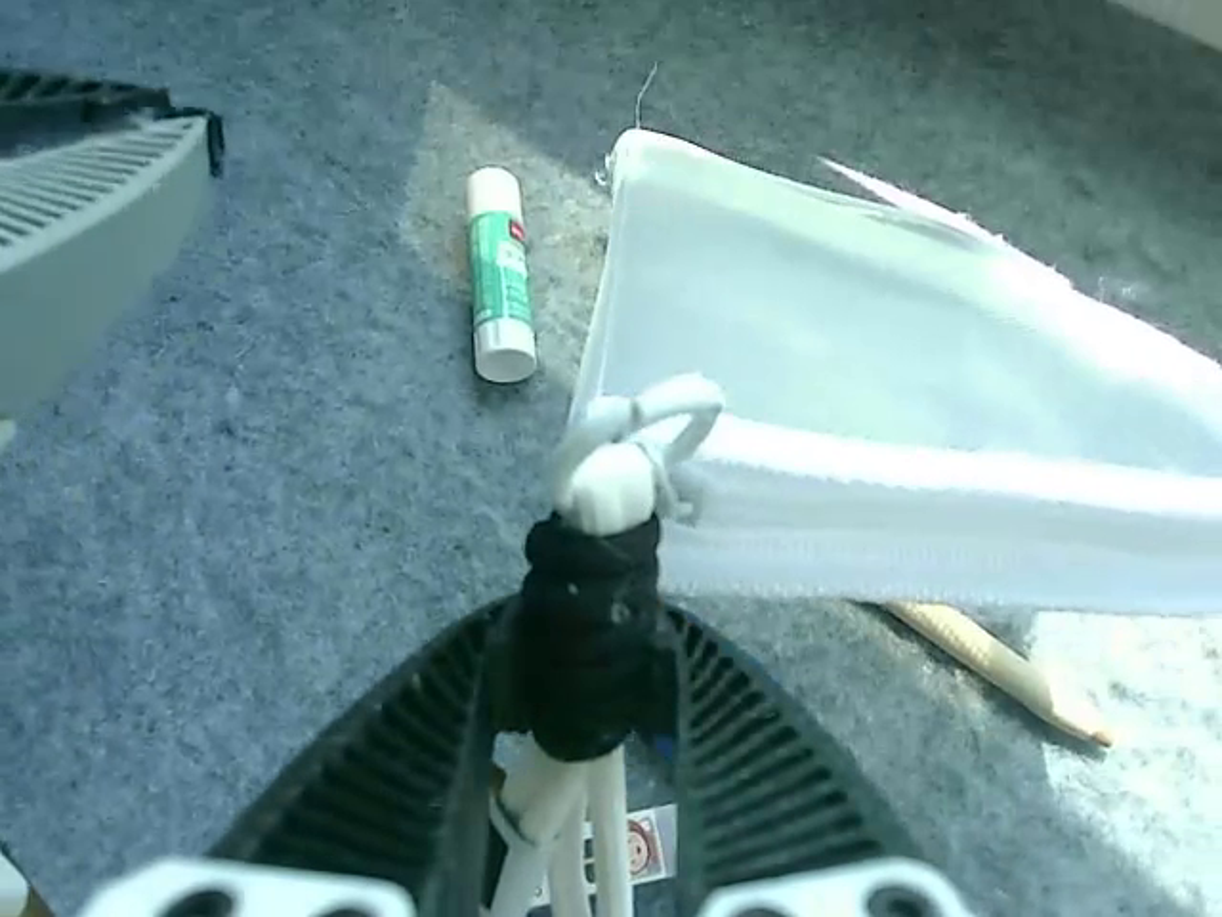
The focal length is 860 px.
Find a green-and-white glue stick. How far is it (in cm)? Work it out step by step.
Pixel: (499, 276)
Edges: (471, 276), (528, 273)
Size in pixels = √((528 − 471)² + (276 − 273)²) = 57 px
Real size ≈ 1.9 cm
Depth = focal length × real size ÷ size in pixels = 860 × 1.9 ÷ 57 = 28.7 cm
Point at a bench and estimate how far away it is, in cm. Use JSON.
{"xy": [251, 572], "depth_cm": 25.9}
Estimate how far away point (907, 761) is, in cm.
23.2
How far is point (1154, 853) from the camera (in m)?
0.221
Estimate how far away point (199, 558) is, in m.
0.260
